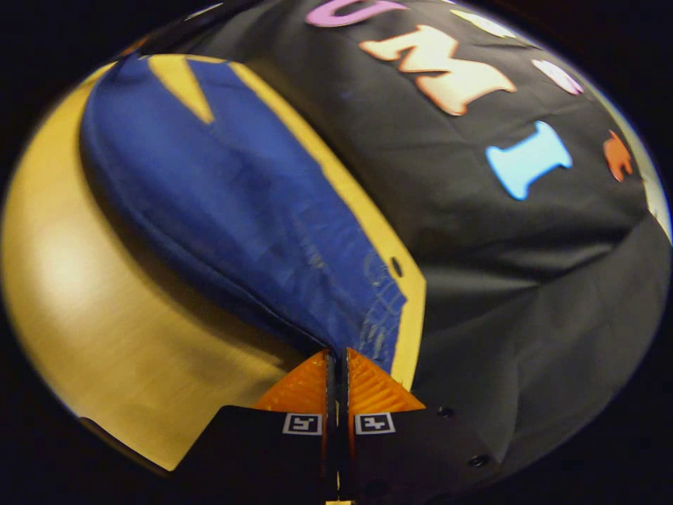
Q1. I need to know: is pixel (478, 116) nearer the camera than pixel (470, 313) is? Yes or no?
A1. Yes.

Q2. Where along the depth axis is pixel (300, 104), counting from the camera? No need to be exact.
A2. Looks like 17 inches.

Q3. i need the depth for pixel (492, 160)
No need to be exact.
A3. Maybe 15 inches.

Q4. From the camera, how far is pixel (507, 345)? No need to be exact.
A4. 17 inches from the camera.

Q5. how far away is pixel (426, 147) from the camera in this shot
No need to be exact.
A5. 16 inches from the camera.

